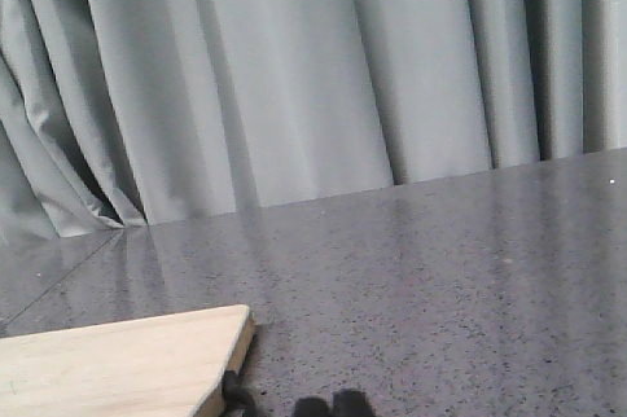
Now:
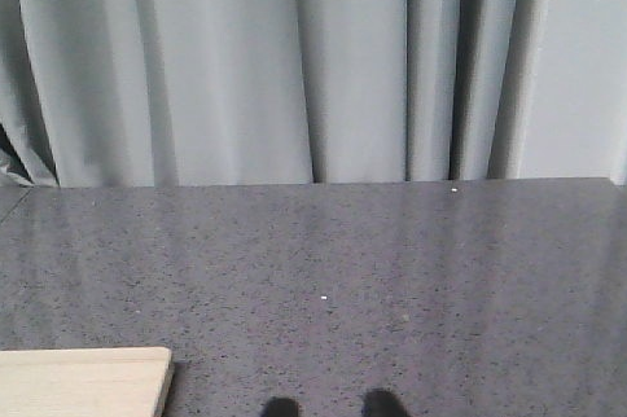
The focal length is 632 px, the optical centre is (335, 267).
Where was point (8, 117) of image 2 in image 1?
[95, 159]
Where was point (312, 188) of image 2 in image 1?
[394, 189]
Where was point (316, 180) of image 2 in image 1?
[398, 183]
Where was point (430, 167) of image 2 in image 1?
[518, 153]
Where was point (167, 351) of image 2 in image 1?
[245, 307]
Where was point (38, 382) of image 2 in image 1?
[114, 345]
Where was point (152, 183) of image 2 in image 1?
[234, 208]
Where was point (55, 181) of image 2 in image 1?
[143, 220]
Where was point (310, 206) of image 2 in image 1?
[392, 200]
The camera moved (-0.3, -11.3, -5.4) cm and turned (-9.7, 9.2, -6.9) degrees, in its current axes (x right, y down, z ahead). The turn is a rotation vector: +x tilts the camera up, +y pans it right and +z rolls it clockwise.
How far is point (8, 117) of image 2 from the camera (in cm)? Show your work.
Same point in image 1: (95, 159)
Lens distortion: small
With the camera's turn undone = (95, 159) rotated by (9.7, -9.2, 6.9) degrees = (-22, -8)
Disparity in y = -8 - 117 = -125 px
Pixels from centre = -8 - 267 = -275 px
Depth = (focal length · move down - pixels from centre · move ahead) / disparity = (632 · (-11.3) - (-275) · (-5.4)) / (-125) = (-7141.6 - 1485) / (-125) = -8626.6 / (-125) = 69.0 cm
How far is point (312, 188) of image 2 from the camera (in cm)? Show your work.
Same point in image 1: (394, 189)
Lens distortion: small
With the camera's turn undone = (394, 189) rotated by (9.7, -9.2, 6.9) degrees = (308, 79)
Disparity in y = 79 - 188 = -109 px
Pixels from centre = 79 - 267 = -188 px
Depth = (focal length · move down - pixels from centre · move ahead) / disparity = (632 · (-11.3) - (-188) · (-5.4)) / (-109) = (-7141.6 - 1015.2) / (-109) = -8156.8 / (-109) = 74.8 cm
